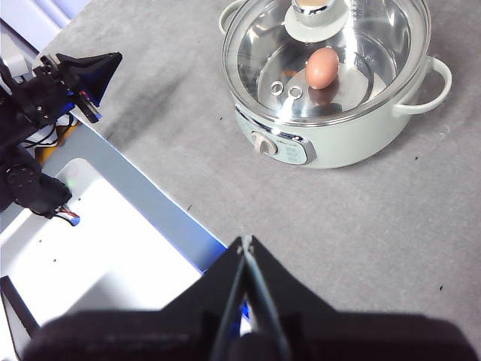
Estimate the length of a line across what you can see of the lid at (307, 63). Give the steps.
True size ≈ 22.8 cm
Edges: (223, 63), (420, 63)
Size in the image = 420 − 223 = 197 px
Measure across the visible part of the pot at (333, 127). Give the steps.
True size ≈ 24.5 cm
Edges: (228, 84), (451, 84)
Size in the image = 451 − 228 = 223 px
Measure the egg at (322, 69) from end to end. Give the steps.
True size ≈ 5.2 cm
Edges: (322, 48), (322, 88)
Size in the image = 88 − 48 = 40 px
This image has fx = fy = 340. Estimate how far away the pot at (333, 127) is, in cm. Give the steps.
Depth = focal length × true size ÷ size in the image = 340 × 24.5 ÷ 223 = 37.4 cm
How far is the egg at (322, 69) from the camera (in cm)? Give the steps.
Depth = focal length × true size ÷ size in the image = 340 × 5.2 ÷ 40 = 44.2 cm
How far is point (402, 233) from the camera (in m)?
0.426
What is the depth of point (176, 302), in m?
0.083
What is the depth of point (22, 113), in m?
0.436
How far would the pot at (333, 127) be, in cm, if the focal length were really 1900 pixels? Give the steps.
Depth = focal length × true size ÷ size in the image = 1900 × 24.5 ÷ 223 = 208.7 cm
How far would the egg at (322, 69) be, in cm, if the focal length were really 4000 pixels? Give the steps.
Depth = focal length × true size ÷ size in the image = 4000 × 5.2 ÷ 40 = 520.0 cm
